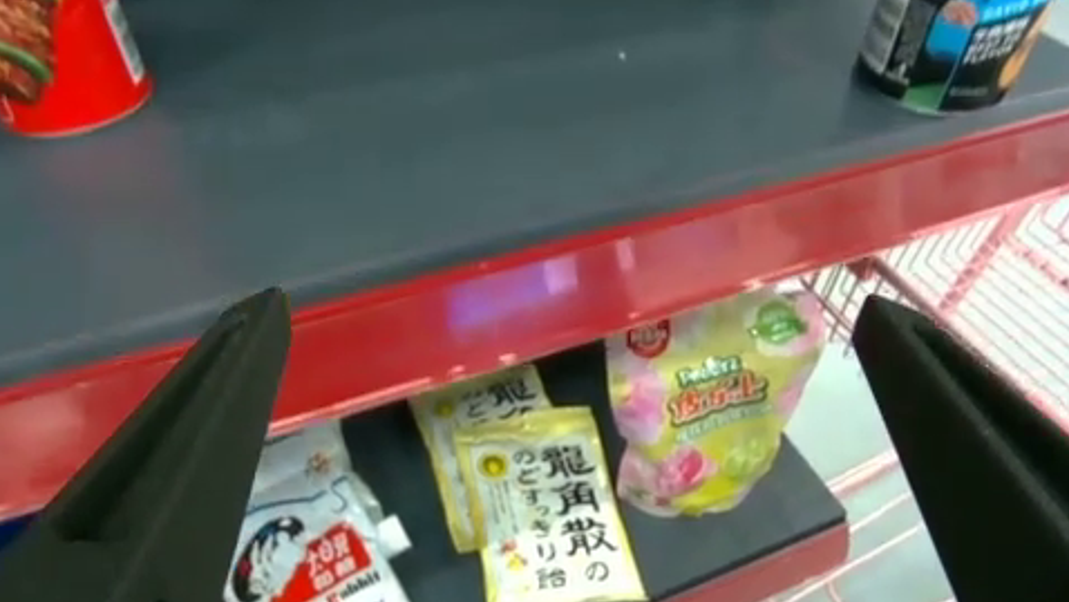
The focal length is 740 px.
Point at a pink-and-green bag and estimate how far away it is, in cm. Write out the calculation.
Pixel: (716, 392)
Endpoints: (611, 412), (800, 395)
Size in pixels = √((800 - 611)² + (412 - 395)²) = 190 px
Actual size ≈ 15.6 cm
Depth = focal length · actual size / size in pixels = 740 · 15.6 / 190 = 60.8 cm
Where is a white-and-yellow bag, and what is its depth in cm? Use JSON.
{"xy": [557, 520], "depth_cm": 61.6}
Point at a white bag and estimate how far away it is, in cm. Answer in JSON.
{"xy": [311, 585], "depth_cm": 56.4}
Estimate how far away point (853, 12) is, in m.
0.391
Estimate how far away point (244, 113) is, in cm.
33.1
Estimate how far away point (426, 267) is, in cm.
25.6
